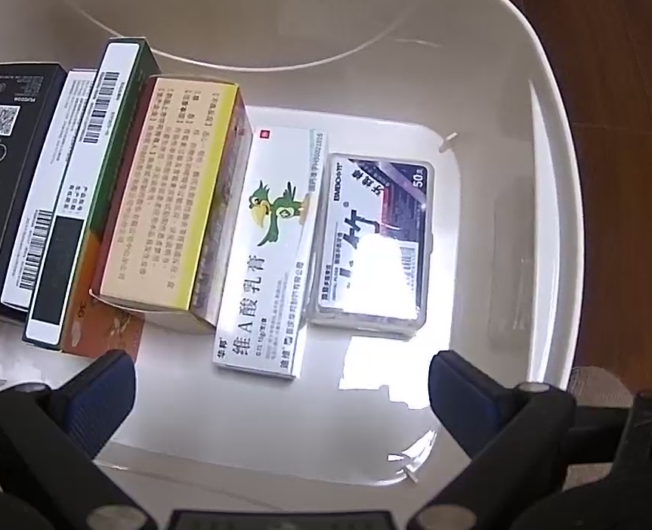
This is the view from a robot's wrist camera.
viewer distance to the spot at pixel (501, 317) ... 0.25 m
viewer distance to the spot at pixel (157, 257) ... 0.23 m
the spot at pixel (22, 13) observed depth ... 0.25 m
sensor-to-spot at pixel (327, 191) distance ... 0.29 m
